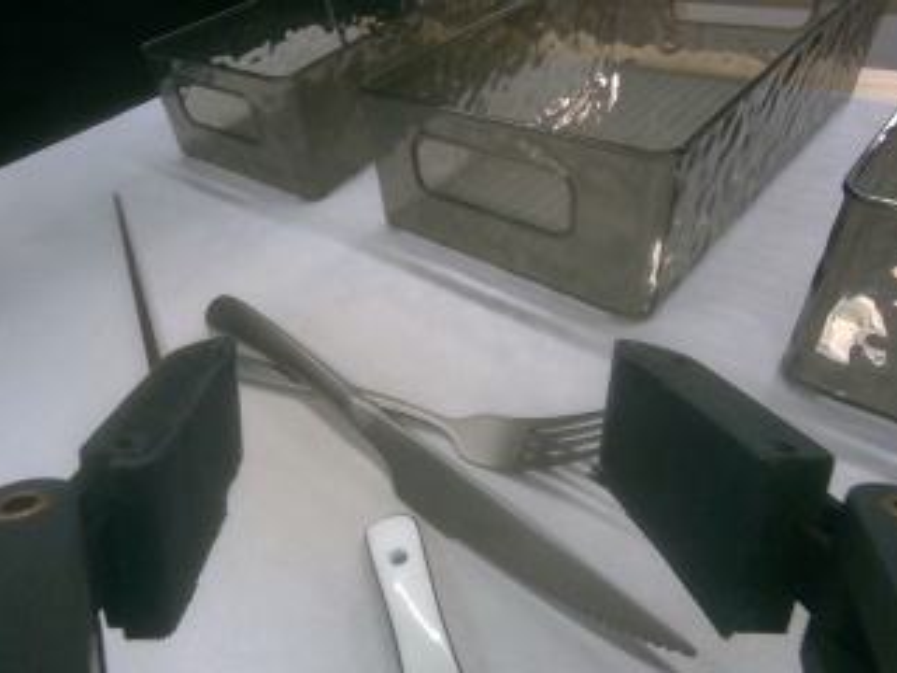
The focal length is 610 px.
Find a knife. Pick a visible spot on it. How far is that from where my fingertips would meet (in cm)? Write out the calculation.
Where the fingertips would meet: pixel (414, 383), depth ≈ 11.2 cm
Knife: pixel (447, 497), depth ≈ 20.7 cm
Forward = object depth − fingertip depth = 20.7 − 11.2 = 9.5 cm
Right of the fingertips ≈ 1.9 cm
Down from the fingertips ≈ 4.6 cm
Distance = √(forward² + right² + down²) = √(9.5² + 1.9² + 4.6²) = 10.7 cm
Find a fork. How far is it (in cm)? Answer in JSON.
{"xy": [505, 441], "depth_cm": 22.0}
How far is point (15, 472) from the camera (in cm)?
25.1
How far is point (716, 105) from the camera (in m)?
0.37
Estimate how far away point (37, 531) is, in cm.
6.2
